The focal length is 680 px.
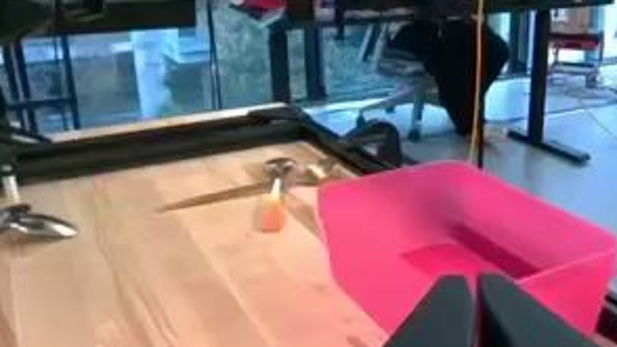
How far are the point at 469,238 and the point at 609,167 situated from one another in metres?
2.91

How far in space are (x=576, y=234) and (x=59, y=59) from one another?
334.2 centimetres

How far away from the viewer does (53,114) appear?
3485mm

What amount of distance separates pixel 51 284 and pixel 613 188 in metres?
2.80

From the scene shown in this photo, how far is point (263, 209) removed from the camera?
62.1 cm

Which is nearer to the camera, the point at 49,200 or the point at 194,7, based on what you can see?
the point at 49,200

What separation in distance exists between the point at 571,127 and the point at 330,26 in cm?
184.0

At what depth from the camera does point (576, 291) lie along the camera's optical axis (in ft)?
1.22

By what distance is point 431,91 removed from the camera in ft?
12.42

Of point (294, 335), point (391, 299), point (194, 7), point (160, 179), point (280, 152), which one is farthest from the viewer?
point (194, 7)

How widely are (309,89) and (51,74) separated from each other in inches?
50.96

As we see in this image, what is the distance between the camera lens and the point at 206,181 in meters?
0.71

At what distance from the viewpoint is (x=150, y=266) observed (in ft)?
1.78

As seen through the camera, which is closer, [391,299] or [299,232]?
[391,299]

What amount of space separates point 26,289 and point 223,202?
0.629ft

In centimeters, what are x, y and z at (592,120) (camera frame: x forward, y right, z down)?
(380.3, 166.9, -31.1)

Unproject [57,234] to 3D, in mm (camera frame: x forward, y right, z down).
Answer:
(603, -206, 51)

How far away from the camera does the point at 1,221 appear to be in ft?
2.06

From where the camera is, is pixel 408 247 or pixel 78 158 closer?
pixel 408 247

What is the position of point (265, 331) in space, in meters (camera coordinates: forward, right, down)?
(0.447, -0.026, 0.102)

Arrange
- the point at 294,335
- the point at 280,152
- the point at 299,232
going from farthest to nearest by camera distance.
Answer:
the point at 280,152 > the point at 299,232 > the point at 294,335

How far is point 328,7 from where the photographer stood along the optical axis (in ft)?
8.54

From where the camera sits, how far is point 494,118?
12.424 ft
